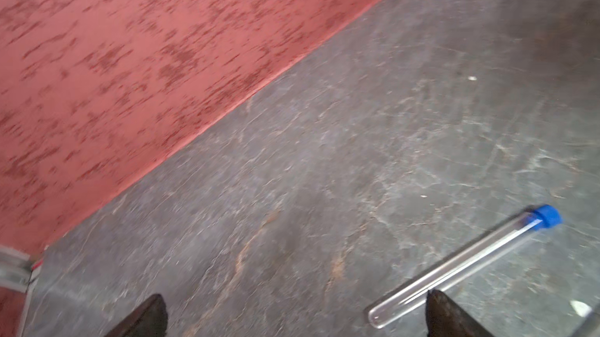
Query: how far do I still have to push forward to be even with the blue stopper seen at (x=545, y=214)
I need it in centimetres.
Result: 9.9 cm.
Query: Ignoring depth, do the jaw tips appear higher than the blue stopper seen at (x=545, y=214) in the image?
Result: No.
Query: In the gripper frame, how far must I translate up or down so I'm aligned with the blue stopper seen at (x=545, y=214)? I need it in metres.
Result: Down 0.040 m.
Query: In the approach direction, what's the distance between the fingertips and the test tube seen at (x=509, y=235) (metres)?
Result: 0.096 m.
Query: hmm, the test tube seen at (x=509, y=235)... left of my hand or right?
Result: Right.
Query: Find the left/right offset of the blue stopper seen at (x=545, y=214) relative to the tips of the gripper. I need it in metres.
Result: Right 0.192 m.
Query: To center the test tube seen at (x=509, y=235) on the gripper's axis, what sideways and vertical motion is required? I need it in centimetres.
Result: Right 16.8 cm; down 5.7 cm.
